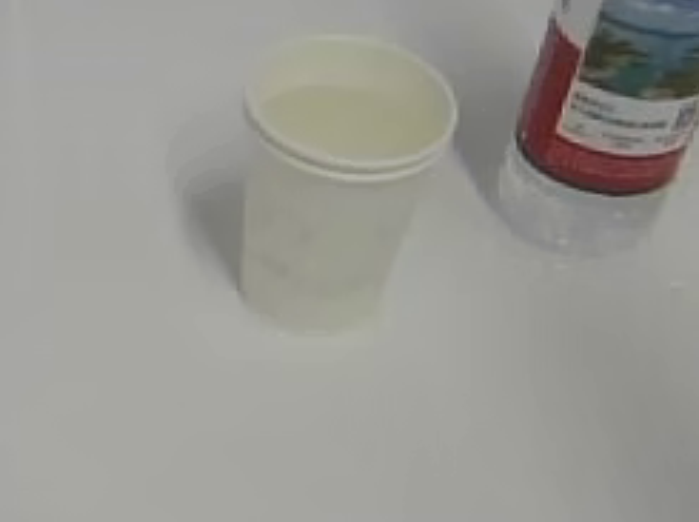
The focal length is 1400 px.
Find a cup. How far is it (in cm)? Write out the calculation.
Location: (352, 118)
Endpoints: (343, 325), (353, 37)
Size in pixels = sqrt((353 - 343)^2 + (325 - 37)^2) = 288 px
Real size: about 9.8 cm
Depth = focal length * real size / size in pixels = 1400 * 9.8 / 288 = 47.6 cm
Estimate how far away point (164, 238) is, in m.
0.541
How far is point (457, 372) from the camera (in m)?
0.501
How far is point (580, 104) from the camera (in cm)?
49.8
